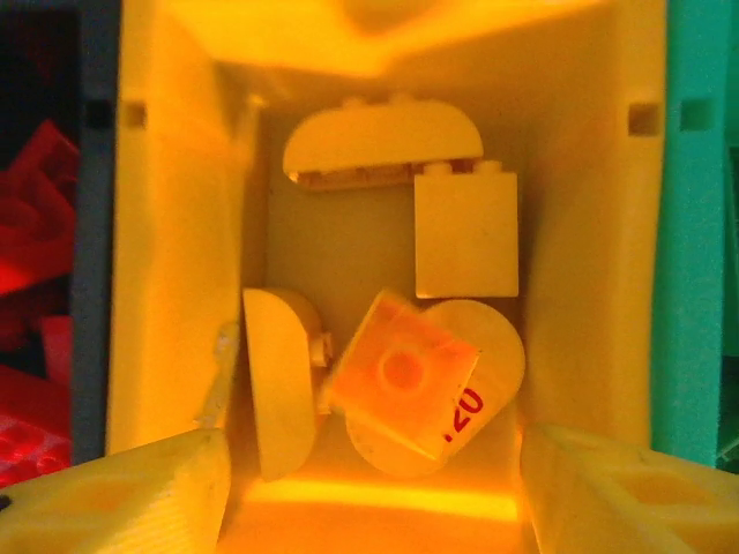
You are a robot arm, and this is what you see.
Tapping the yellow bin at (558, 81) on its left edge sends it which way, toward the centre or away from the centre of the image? away from the centre
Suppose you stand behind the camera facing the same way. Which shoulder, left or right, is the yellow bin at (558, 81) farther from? left
